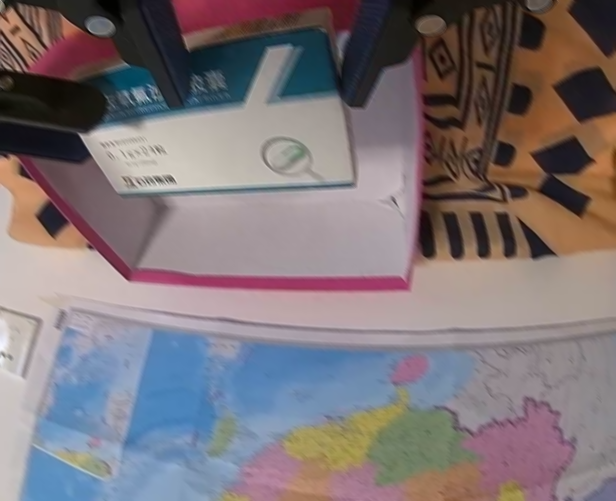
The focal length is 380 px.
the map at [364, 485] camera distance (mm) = 299
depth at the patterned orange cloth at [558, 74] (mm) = 241
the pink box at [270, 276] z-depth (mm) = 361
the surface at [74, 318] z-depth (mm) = 416
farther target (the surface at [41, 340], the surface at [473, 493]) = surface at [41, 340]
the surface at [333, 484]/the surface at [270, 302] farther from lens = surface at [270, 302]
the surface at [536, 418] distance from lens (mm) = 301
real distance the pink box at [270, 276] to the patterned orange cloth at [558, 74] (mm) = 315
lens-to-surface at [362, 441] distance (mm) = 321
